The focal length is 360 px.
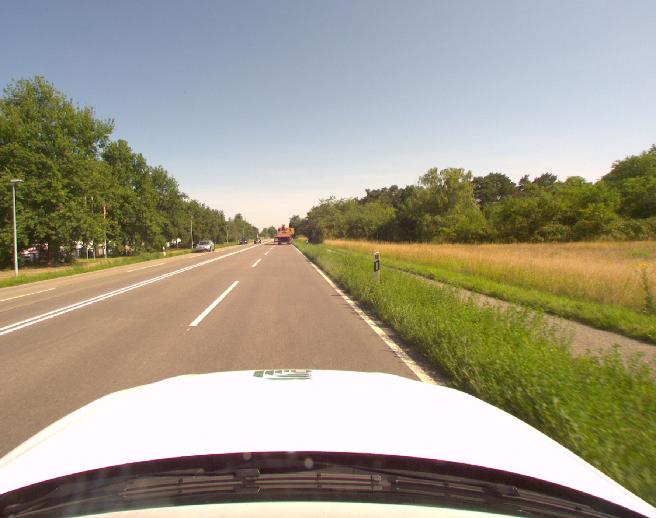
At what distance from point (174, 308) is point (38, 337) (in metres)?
2.61

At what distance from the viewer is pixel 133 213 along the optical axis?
39104 mm

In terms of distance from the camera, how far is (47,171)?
82.7 ft

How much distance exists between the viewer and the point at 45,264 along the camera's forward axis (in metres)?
27.8

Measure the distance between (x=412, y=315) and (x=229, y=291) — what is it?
5.71m

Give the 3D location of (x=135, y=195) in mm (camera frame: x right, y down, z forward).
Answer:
(-22797, -7366, 38950)

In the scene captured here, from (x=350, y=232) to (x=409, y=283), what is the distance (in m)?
48.2

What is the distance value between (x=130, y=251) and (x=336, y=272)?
122 ft

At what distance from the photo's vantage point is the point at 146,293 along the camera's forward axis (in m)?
9.40

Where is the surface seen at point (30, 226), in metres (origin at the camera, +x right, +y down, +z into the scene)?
(-22.11, -2.28, 23.57)

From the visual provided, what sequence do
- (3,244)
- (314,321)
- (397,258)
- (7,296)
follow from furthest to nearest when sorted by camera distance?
(3,244) > (397,258) > (7,296) > (314,321)

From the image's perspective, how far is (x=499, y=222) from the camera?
159 feet

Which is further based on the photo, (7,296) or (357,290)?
(7,296)

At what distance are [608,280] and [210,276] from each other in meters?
11.7

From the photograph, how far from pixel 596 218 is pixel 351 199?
4813cm

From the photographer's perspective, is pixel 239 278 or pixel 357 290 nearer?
pixel 357 290

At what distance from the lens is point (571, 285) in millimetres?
8847

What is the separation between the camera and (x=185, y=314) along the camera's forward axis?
6806 mm

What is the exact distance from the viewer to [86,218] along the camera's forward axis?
85.5 ft

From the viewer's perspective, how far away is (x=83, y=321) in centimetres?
618

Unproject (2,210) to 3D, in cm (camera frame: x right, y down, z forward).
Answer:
(-2441, -349, 2344)

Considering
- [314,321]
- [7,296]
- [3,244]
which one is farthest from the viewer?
[3,244]

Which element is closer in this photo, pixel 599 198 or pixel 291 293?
pixel 291 293
